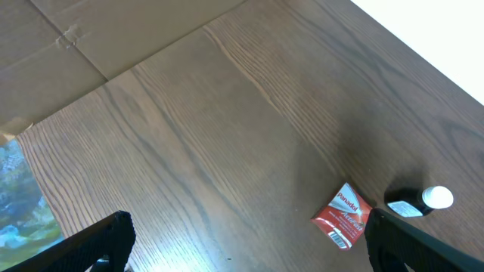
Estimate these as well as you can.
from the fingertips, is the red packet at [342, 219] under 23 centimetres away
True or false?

False.

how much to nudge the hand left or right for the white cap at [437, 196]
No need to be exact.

To line the gripper up with the white cap at [437, 196], it needs to move 27 centimetres to the right.

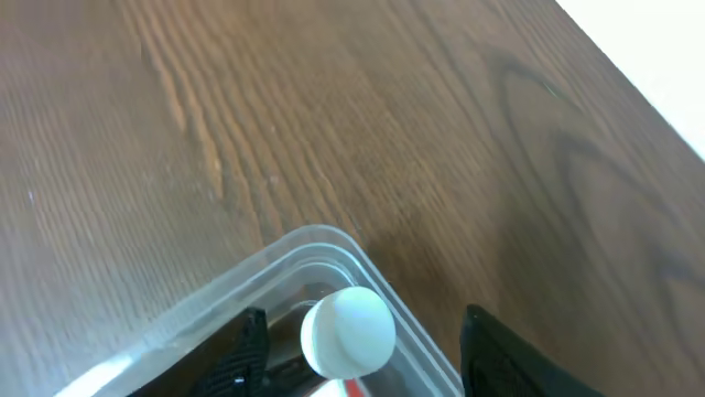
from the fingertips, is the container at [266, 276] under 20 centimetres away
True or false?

True.

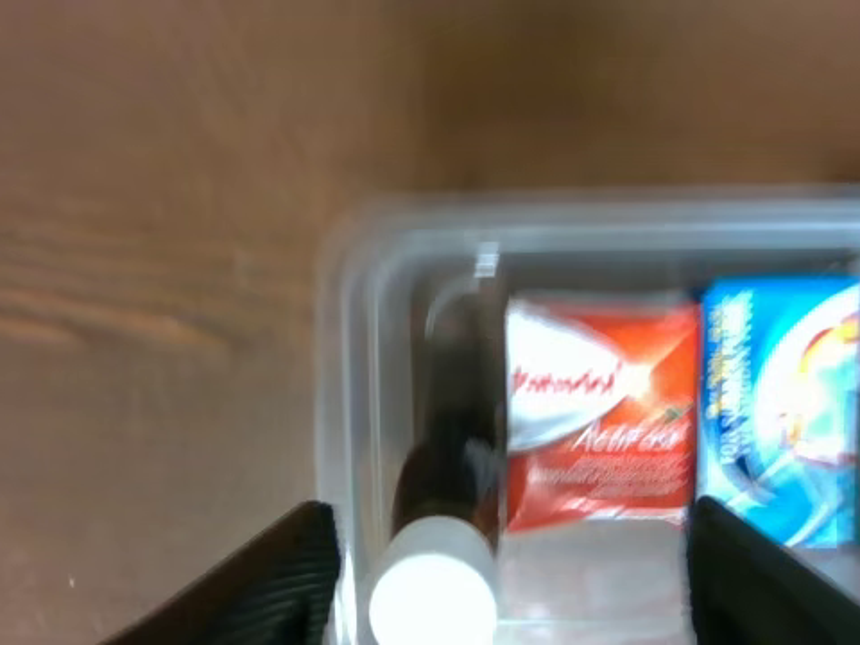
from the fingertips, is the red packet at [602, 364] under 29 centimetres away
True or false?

True.

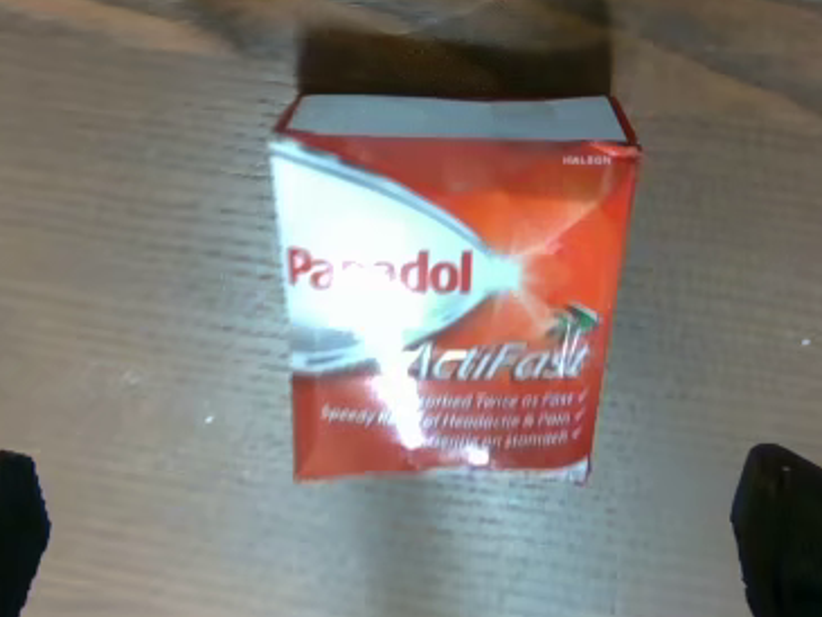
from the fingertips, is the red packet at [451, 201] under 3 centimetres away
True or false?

False.

